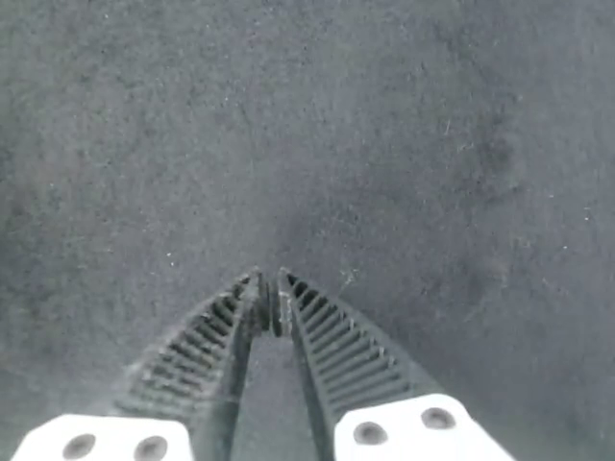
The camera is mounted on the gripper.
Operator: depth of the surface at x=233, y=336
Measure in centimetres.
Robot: 9.9 cm
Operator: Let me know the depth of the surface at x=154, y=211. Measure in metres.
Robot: 0.140 m
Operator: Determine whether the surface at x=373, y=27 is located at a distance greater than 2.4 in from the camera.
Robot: yes
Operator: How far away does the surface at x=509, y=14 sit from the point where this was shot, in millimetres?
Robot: 159 mm
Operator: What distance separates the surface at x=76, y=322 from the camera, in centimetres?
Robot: 13.5 cm
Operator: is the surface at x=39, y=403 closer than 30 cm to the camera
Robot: yes
